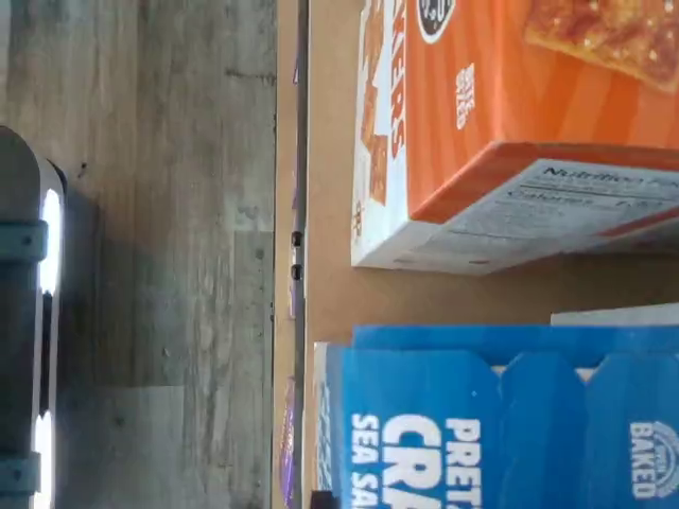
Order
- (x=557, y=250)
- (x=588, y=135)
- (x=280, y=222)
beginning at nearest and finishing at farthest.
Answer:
(x=588, y=135)
(x=557, y=250)
(x=280, y=222)

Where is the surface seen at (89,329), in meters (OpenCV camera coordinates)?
(-0.401, 0.098, 0.997)

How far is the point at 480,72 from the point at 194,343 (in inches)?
36.76

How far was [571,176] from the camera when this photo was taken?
147 millimetres

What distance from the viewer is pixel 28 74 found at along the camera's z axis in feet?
3.381

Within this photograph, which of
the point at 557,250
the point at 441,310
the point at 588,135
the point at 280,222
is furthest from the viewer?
the point at 280,222

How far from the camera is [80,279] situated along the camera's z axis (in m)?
1.004

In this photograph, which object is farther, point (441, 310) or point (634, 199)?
point (441, 310)

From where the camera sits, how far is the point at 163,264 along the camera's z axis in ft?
3.365

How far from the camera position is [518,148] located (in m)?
0.132

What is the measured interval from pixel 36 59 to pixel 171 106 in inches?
8.74

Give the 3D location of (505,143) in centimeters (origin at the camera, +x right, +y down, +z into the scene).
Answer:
(3.2, -2.5, 13.0)

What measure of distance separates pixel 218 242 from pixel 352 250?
74.5cm

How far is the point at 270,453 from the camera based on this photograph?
1013mm

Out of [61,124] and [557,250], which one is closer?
[557,250]

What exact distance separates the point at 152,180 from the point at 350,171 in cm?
77.3

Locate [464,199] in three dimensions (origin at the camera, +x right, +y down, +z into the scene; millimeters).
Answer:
(32, -18, 175)

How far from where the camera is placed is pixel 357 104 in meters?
0.344

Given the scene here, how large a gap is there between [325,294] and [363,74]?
0.111 metres

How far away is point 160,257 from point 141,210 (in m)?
0.081

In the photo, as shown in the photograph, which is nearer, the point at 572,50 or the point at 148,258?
the point at 572,50

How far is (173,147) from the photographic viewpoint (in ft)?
3.445

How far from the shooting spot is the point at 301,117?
14.61 inches
